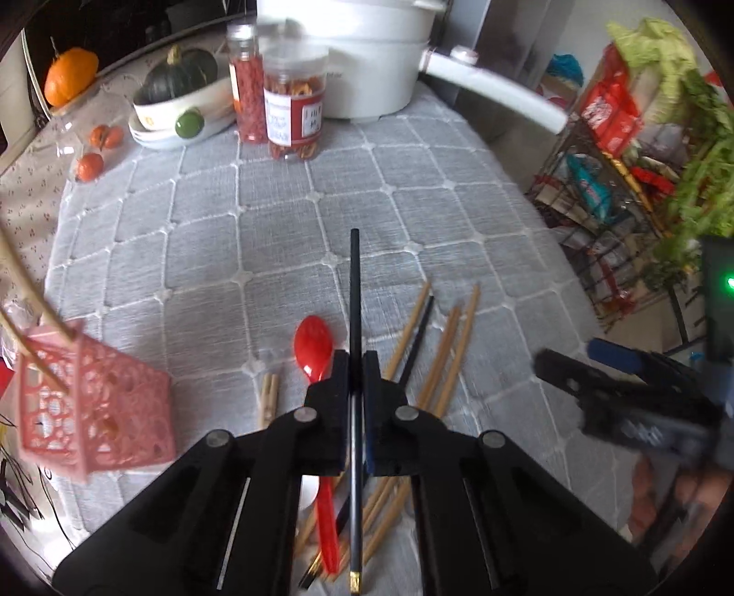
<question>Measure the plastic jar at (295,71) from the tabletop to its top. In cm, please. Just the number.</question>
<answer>11.6</answer>
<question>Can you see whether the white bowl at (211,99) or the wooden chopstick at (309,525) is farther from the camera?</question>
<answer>white bowl</answer>
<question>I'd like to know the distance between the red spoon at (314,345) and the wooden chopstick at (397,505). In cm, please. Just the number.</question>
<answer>12.6</answer>
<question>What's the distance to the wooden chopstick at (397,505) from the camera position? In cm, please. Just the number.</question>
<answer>14.5</answer>
